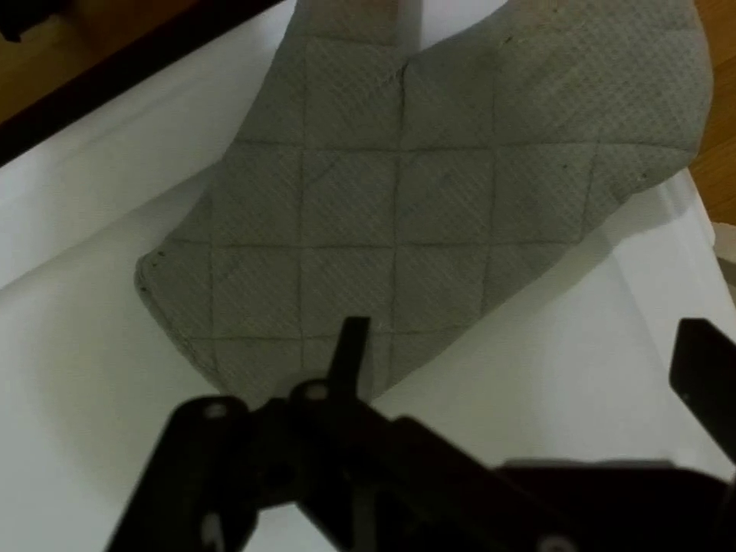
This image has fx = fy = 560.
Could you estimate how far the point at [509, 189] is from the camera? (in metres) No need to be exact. approx. 0.29 metres
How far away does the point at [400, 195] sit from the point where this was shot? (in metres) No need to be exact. approx. 0.30 metres
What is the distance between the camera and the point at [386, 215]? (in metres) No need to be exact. approx. 0.30 metres
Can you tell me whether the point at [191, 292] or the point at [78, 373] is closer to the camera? the point at [191, 292]
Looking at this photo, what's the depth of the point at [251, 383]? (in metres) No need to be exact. approx. 0.32 metres
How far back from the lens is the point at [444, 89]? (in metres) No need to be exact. approx. 0.29 metres
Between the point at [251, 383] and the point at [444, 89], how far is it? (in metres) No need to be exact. approx. 0.19 metres
